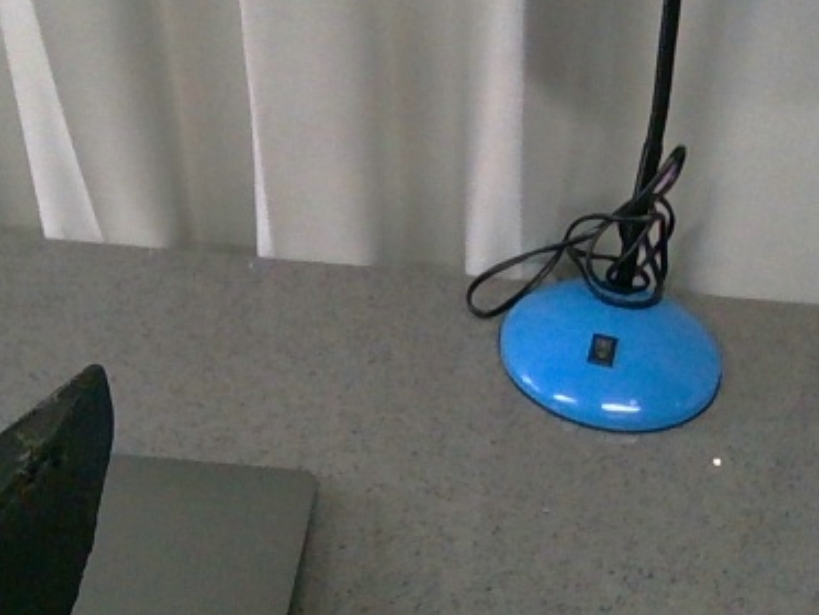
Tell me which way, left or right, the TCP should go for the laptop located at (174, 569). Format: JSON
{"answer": "left"}
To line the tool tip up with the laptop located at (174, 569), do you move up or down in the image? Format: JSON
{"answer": "down"}
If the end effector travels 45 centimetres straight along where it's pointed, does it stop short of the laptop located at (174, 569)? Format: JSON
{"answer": false}
